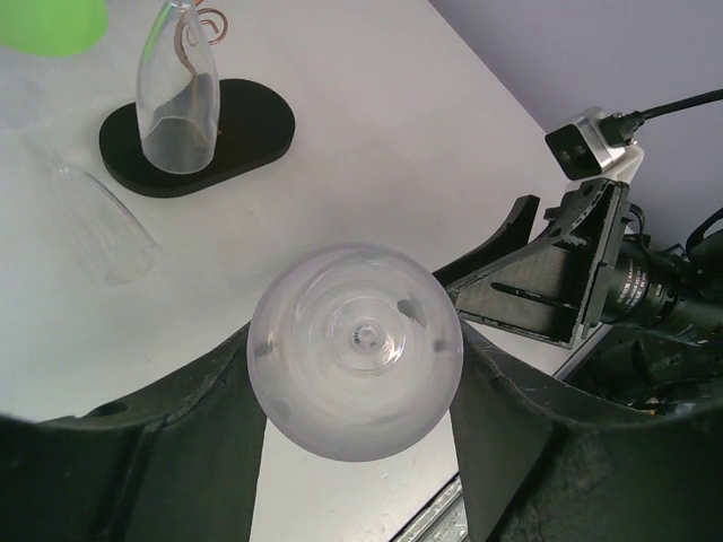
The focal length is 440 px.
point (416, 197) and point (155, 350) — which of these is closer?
point (155, 350)

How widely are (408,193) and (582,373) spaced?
30.9cm

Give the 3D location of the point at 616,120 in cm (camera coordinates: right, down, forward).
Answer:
(16.1, -9.7, 27.8)

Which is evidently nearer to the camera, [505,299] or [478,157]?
[505,299]

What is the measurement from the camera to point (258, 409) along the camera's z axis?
4.58 inches

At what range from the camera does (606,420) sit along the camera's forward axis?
61mm

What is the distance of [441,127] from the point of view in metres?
0.653

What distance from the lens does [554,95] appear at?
0.747 m

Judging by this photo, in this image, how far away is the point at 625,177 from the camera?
0.915 ft

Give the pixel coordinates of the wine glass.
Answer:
(356, 385)

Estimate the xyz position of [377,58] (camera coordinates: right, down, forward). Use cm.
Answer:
(2.0, -33.0, 67.5)

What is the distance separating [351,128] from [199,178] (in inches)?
8.80

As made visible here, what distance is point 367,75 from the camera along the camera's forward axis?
65.1 centimetres

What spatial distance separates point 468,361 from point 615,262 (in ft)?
0.588

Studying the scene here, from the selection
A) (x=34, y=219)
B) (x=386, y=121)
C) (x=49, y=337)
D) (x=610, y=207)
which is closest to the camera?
(x=610, y=207)

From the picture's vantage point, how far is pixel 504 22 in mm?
754

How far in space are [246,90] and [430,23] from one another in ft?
1.336

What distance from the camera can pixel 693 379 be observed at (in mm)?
412
